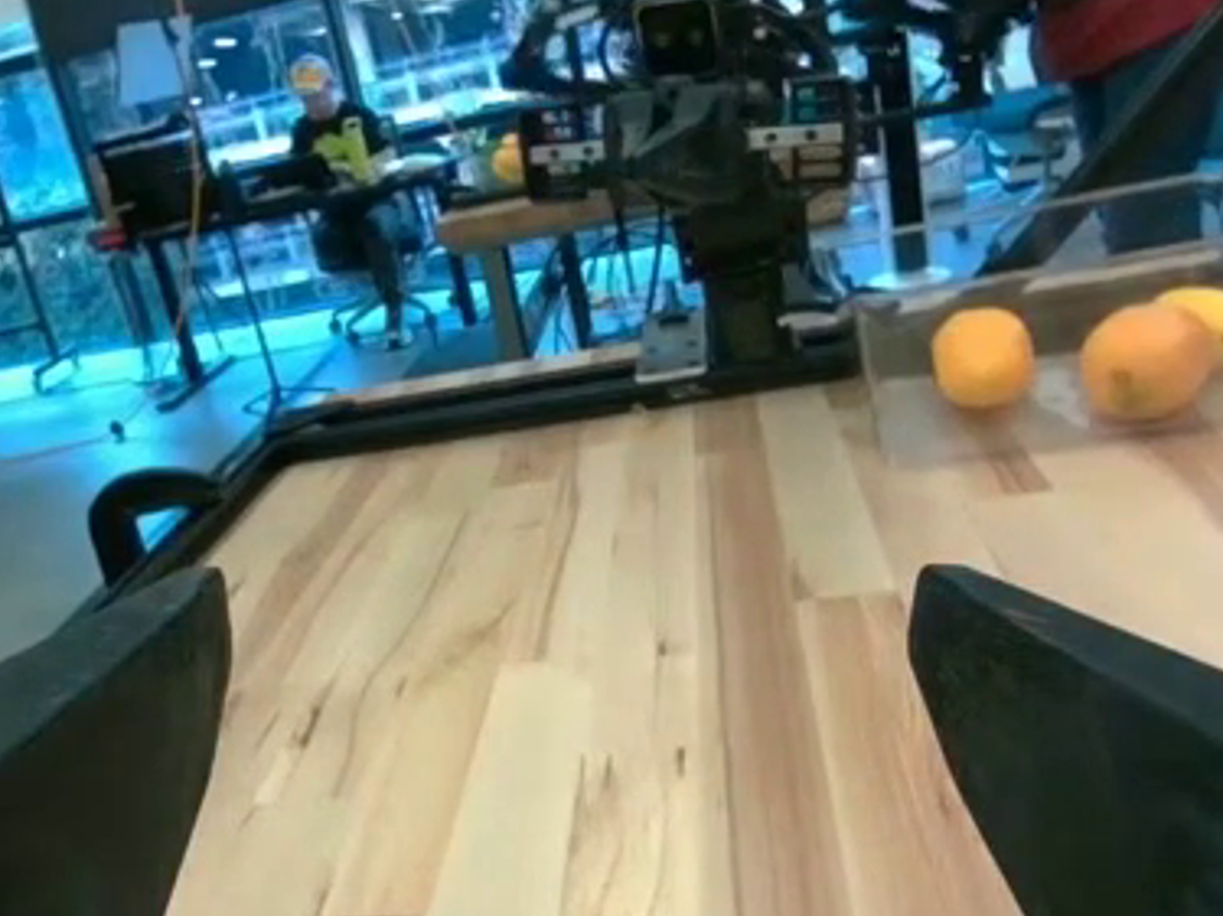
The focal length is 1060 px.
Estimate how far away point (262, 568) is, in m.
0.645
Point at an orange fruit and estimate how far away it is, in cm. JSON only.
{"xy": [980, 340], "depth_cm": 54.9}
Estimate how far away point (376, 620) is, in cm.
55.0
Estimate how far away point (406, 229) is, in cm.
435.0
